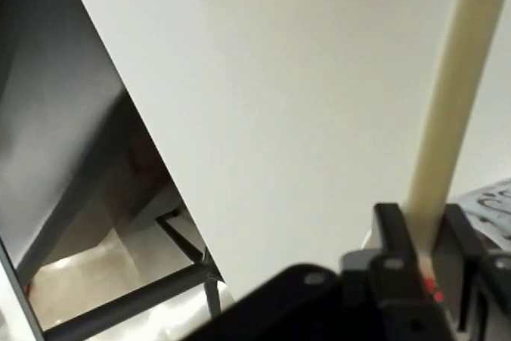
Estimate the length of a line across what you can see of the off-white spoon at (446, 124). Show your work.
Real size: about 1.1 cm
Opposite edges: (424, 119), (465, 130)
Apparent size = sqrt((465 - 424)^2 + (130 - 119)^2) = 42 px
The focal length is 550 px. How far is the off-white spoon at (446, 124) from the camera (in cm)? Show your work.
Distance from the camera = focal length * real size / apparent size = 550 * 1.1 / 42 = 14.4 cm
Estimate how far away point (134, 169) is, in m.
1.73
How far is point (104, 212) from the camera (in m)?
1.88
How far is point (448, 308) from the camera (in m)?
0.14
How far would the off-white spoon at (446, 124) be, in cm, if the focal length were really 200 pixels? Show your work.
Distance from the camera = focal length * real size / apparent size = 200 * 1.1 / 42 = 5.2 cm
